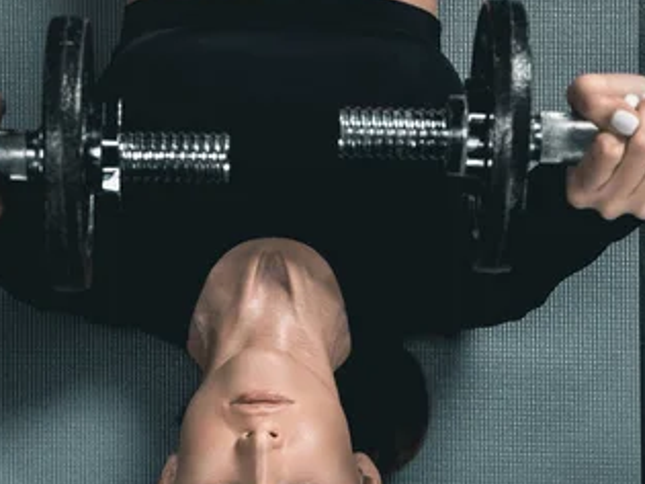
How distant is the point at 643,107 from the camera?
108cm

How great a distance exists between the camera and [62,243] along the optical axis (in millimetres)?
1002

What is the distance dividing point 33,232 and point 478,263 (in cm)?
46

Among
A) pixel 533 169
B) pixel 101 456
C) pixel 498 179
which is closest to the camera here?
pixel 498 179

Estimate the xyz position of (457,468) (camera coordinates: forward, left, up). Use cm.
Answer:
(155, -18, -31)

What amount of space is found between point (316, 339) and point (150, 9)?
17.2 inches

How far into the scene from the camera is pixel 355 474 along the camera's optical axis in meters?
1.21

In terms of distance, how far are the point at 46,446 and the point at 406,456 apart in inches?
19.2

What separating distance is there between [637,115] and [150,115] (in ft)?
1.65

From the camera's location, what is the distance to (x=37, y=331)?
1.54 meters

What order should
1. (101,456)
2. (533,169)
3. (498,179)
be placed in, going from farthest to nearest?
(101,456) → (533,169) → (498,179)

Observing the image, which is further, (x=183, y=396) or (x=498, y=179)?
(x=183, y=396)

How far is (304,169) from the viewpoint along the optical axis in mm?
1248

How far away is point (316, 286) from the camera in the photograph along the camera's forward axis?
1.26 metres

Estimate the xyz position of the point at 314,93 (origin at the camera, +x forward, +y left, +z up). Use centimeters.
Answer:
(124, 1, 16)

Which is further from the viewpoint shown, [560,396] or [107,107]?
[560,396]

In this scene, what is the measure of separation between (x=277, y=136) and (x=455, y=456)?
562 mm

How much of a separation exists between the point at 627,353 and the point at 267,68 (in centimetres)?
66

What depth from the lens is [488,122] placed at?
3.45 feet

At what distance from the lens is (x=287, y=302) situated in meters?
1.24

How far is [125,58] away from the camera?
1287mm

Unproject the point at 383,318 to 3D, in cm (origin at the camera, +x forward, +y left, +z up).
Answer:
(134, -7, -9)

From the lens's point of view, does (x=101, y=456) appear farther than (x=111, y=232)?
Yes
